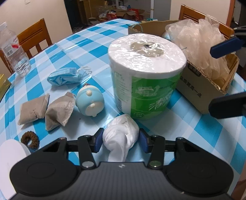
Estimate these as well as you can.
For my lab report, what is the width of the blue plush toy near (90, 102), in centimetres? Approximately 4.4 cm.
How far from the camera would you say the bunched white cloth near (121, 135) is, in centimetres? Approximately 11.7 cm.
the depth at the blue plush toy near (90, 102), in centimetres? Approximately 15.6 cm.
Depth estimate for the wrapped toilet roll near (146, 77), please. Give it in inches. Approximately 4.1 in.
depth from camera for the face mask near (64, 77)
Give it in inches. Approximately 8.3 in.
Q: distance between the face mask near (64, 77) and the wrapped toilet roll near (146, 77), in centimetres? Approximately 18.0 cm.
